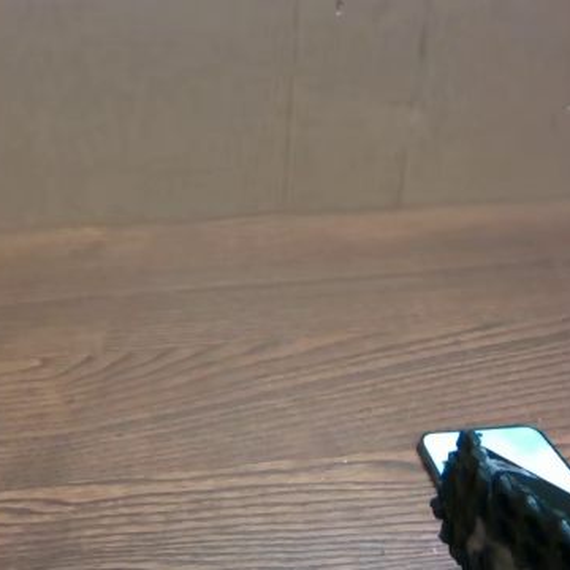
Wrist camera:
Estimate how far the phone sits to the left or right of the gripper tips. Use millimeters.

right: 182

